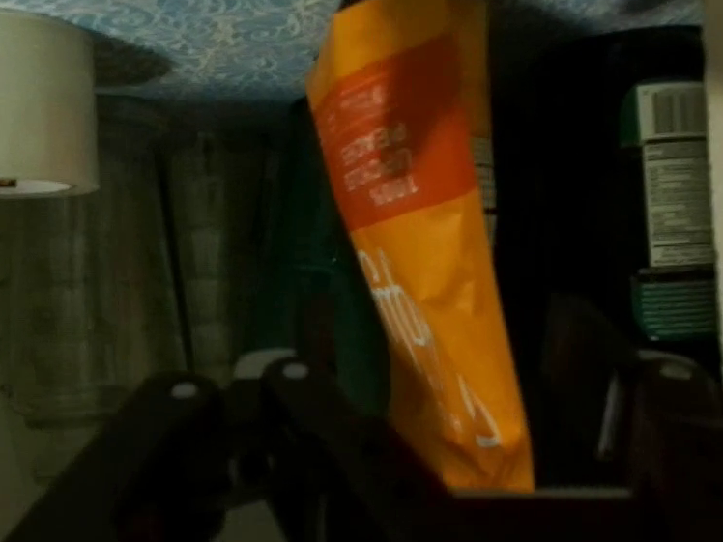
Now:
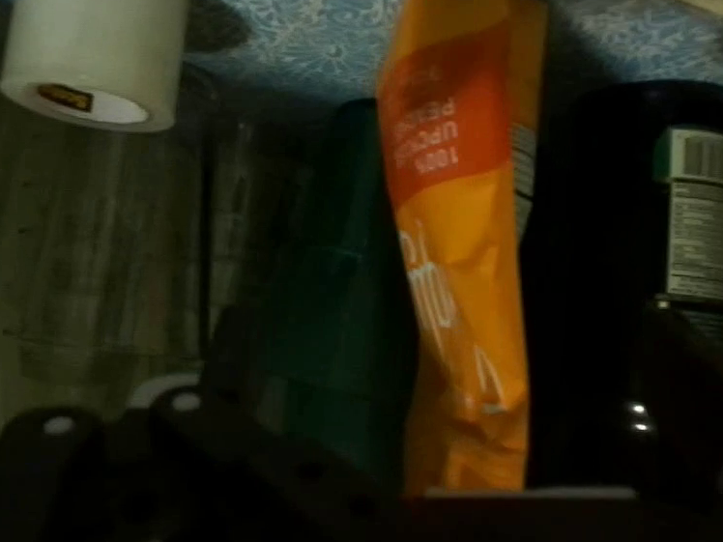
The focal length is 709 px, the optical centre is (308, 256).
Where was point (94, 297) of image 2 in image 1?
[81, 338]
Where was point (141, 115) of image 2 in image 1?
[64, 186]
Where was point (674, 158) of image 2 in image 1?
[643, 119]
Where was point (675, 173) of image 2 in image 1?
[645, 135]
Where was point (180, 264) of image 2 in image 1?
[158, 294]
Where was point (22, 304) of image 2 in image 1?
[14, 357]
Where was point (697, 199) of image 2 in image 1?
[672, 159]
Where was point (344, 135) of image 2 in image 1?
[299, 136]
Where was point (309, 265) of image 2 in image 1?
[285, 279]
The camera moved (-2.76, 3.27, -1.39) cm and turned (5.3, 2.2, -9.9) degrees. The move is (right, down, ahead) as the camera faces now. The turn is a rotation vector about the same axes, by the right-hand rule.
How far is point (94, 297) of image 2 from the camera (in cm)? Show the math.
Same point in image 1: (81, 338)
Lens distortion: small
Corrected for the turn = (81, 338) rotated by (-5.3, -2.2, 9.9) degrees = (31, 363)
Shift in y = 363 − 297 = 66 px
Pixels from centre = 363 − 256 = 107 px
Depth = (focal length × move down − pixels from centre × move ahead) ÷ shift = (709 × 3.27 − 107 × (-1.39)) ÷ 66 = (2318.43 − (-148.73)) ÷ 66 = 2467.16 ÷ 66 = 37.4 cm
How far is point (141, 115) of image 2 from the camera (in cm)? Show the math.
Same point in image 1: (64, 186)
Lens distortion: small
Corrected for the turn = (64, 186) rotated by (-5.3, -2.2, 9.9) degrees = (45, 208)
Shift in x = 45 − 141 = -96 px
Pixels from centre = 45 − 308 = -263 px
Depth = (focal length × move right − pixels from centre × move ahead) ÷ shift = (709 × (-2.76) − (-263) × (-1.39)) ÷ (-96) = (-1956.84 − 365.57) ÷ (-96) = -2322.41 ÷ (-96) = 24.2 cm
